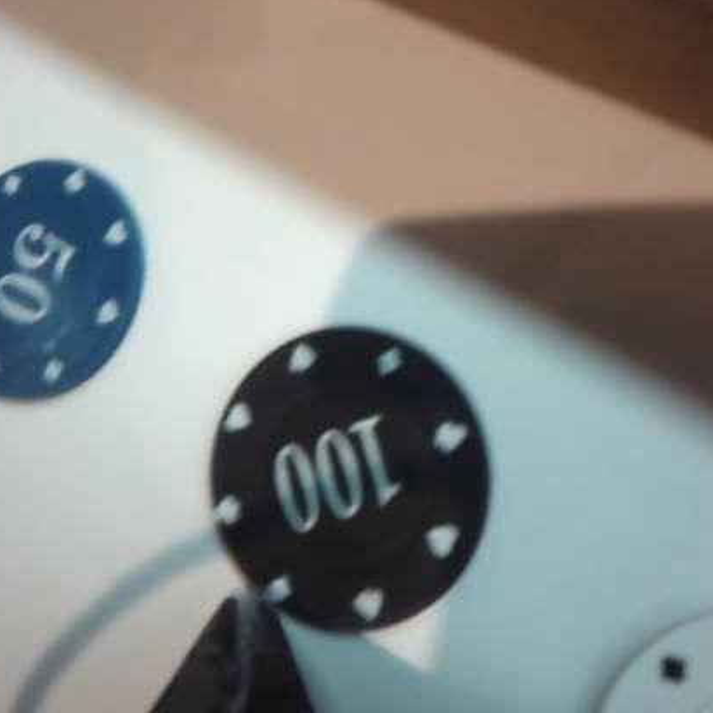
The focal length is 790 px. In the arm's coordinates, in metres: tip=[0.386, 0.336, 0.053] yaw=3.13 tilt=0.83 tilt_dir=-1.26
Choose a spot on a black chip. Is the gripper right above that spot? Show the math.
Black chip: pixel (351, 462)
Where the gripper would land: (279, 590)
Offset right in the picture ≈ 0.011 m
Offset up in the picture ≈ 0.017 m
Picture right, in the arm's axes = (cos(yaw), sin(yaw)) = (cos(3.13), sin(3.13)) = (-1.000, 0.012)
Picture up, in the arm's axes = (-sin(yaw), cos(yaw)) = (-0.012, -1.000)
Move = offset right × picture right + offset up × picture up = 0.011 × (-1.000, 0.012) + 0.017 × (-0.012, -1.000) = (-0.011, -0.017) m
Goal = tip + move = (0.386, 0.336) + (-0.011, -0.017) = (0.375, 0.319) m
Distance to move = √((-0.011)² + (-0.017)²) = 0.02025 m
Lined up (within 0.02 m)? 0.02025 ≥ 0.02, so no
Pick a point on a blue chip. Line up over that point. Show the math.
Blue chip: pixel (42, 262)
Where the gripper would land: (279, 590)
Offset right in the picture ≈ -0.042 m
Offset up in the picture ≈ 0.048 m
Picture right, in the arm's axes = (cos(yaw), sin(yaw)) = (cos(3.13), sin(3.13)) = (-1.000, 0.012)
Picture up, in the arm's axes = (-sin(yaw), cos(yaw)) = (-0.012, -1.000)
Move = offset right × picture right + offset up × picture up = -0.042 × (-1.000, 0.012) + 0.048 × (-0.012, -1.000) = (0.041, -0.049) m
Goal = tip + move = (0.386, 0.336) + (0.041, -0.049) = (0.427, 0.287) m
Distance to move = √(0.041² + (-0.049)²) = 0.064 m
Lined up before the move (within 0.02 m)? 0.064 ≥ 0.02, so no
